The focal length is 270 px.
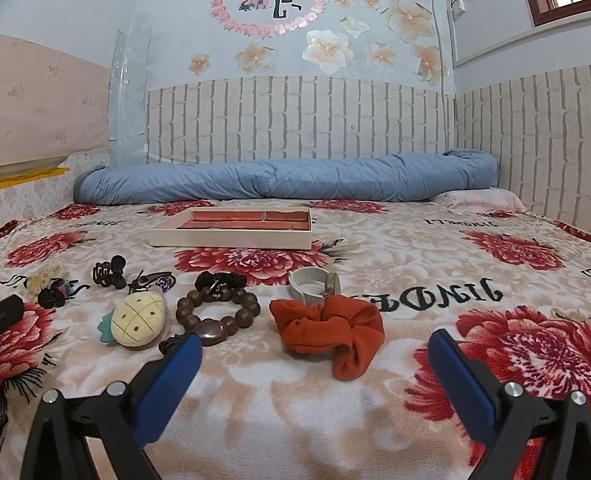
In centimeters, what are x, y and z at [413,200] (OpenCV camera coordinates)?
(48.2, -16.7, 104.5)

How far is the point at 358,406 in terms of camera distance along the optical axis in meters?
0.15

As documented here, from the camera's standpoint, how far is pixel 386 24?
119.3 centimetres

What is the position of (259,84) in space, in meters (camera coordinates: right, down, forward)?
(-0.209, -0.853, 1.318)

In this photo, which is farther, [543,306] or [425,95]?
[425,95]

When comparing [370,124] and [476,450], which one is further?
[370,124]

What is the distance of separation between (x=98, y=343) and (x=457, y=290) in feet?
1.42

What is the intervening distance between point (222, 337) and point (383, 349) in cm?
14.5

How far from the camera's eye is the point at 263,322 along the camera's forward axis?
27.1 centimetres

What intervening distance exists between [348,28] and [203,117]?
3.218 feet

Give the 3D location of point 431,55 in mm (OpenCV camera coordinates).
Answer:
(802, -1147, 1242)

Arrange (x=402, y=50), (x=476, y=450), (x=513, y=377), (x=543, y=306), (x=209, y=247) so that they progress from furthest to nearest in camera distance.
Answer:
1. (x=402, y=50)
2. (x=209, y=247)
3. (x=543, y=306)
4. (x=513, y=377)
5. (x=476, y=450)

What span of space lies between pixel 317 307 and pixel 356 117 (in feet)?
4.58

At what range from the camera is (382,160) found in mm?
1129

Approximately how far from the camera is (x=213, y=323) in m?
0.24

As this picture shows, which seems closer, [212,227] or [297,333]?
[297,333]

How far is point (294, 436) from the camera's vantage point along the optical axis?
0.428 feet

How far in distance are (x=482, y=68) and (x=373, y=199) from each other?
40.51 inches

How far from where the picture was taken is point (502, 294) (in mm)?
294

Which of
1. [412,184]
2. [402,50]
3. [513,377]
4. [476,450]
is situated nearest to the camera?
[476,450]

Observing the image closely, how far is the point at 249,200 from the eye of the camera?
1.01 metres

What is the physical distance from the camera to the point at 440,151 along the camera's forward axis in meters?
1.42

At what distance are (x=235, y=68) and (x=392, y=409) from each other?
5.290 feet
